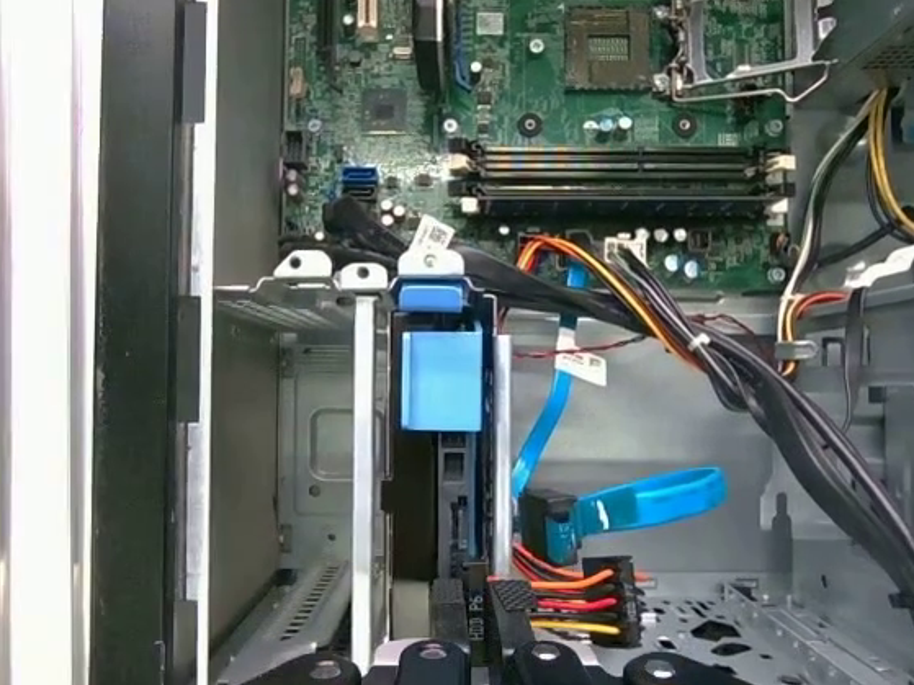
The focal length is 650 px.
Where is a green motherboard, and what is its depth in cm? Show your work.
Location: (558, 43)
Opposite edges: (286, 119), (785, 127)
Span in pixels = sqrt((785 - 286)^2 + (127 - 119)^2) = 499 px
Actual span ≈ 24.1 cm
Depth = focal length * actual span / span in pixels = 650 * 24.1 / 499 = 31.4 cm
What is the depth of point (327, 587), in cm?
27.3
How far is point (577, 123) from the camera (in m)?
0.314
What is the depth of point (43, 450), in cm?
33.5
